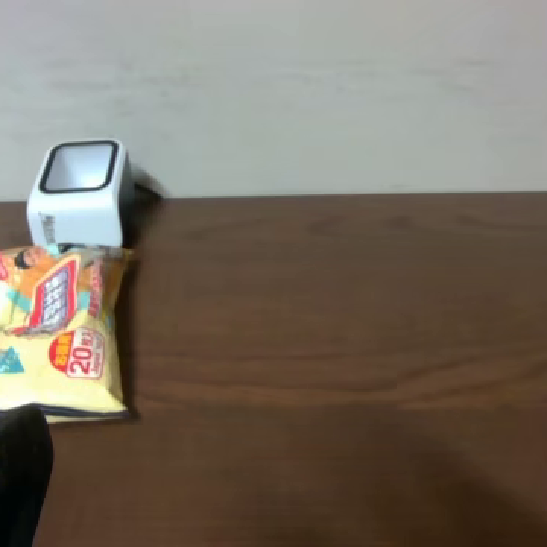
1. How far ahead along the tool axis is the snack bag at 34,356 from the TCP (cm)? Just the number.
17.8
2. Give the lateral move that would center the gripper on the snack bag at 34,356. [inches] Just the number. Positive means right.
-6.3
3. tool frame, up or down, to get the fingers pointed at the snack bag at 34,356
down
